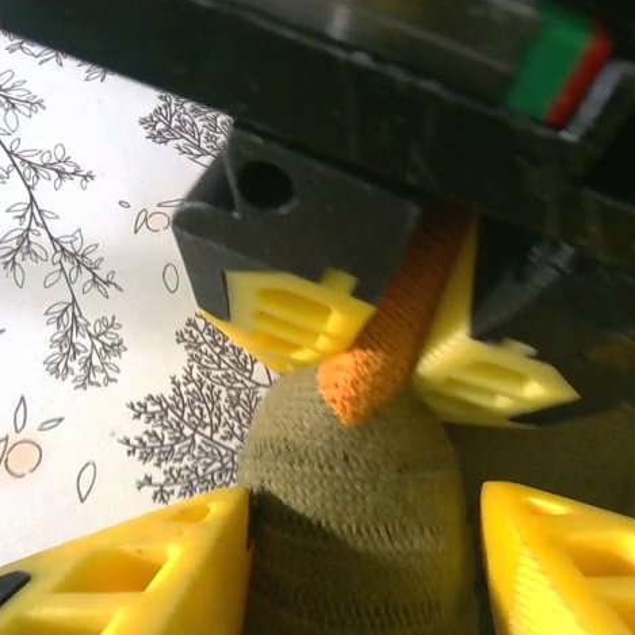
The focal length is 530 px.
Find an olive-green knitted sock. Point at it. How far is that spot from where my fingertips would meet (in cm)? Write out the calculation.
Where the fingertips would meet: pixel (368, 511), depth ~ 9.3 cm
Olive-green knitted sock: pixel (364, 547), depth ~ 8.3 cm
Ahead = object depth - fingertip depth = 8.3 - 9.3 = -1.0 cm
Right of the fingertips ~ -0.1 cm
Down from the fingertips ~ 0.2 cm
Straight-line distance = sqrt(ahead**2 + right**2 + down**2) = sqrt((-1.0)**2 + (-0.1)**2 + 0.2**2) = 1.0 cm
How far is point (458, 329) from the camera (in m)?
0.067
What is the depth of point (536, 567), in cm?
6.3
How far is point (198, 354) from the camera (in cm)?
13.1
